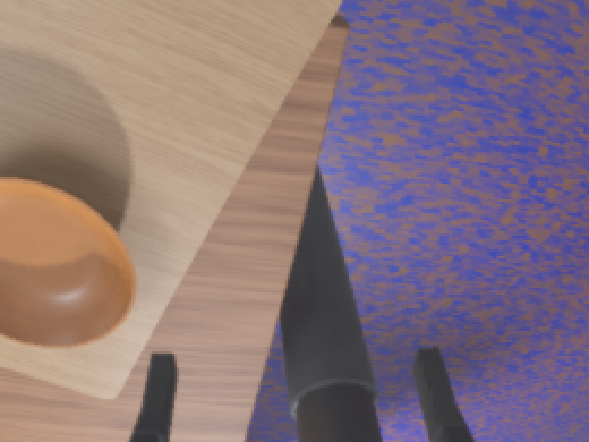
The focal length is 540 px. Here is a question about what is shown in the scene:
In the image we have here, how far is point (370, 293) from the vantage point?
4.941ft

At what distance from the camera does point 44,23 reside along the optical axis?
0.286 metres

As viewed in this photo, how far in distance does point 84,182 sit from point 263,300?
0.175m

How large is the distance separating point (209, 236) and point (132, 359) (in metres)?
0.161

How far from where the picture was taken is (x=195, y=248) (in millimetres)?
399

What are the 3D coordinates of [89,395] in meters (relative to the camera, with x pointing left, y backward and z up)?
(0.208, -0.499, -0.178)

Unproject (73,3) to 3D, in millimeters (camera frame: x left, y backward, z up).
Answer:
(129, -282, 131)

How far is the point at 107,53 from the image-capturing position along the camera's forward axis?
30.4 cm

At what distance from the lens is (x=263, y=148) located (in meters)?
0.357

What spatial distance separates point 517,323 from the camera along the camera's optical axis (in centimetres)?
166.8

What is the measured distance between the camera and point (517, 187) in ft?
4.387

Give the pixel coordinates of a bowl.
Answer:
[32,264]

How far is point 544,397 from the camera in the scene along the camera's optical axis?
1.991m
